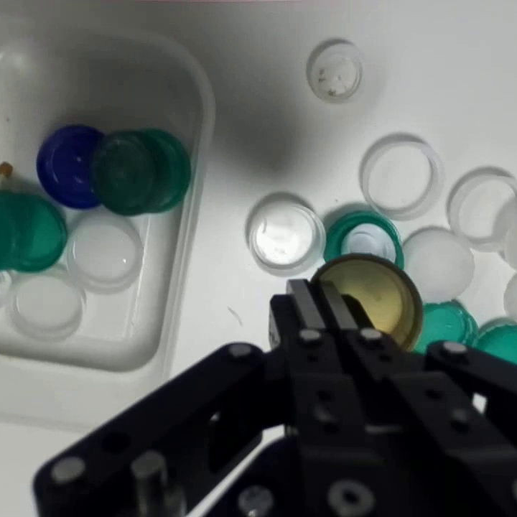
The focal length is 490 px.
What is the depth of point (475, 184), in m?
0.26
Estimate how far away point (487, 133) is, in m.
0.25
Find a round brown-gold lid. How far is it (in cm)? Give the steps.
Location: (386, 298)
Edge pixels: (333, 259), (422, 323)
Apparent size = sqrt((422 - 333)^2 + (323 - 259)^2) = 110 px
True size ≈ 3.7 cm
Depth = focal length * true size / apparent size = 490 * 3.7 / 110 = 16.5 cm
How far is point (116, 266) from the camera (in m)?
0.26
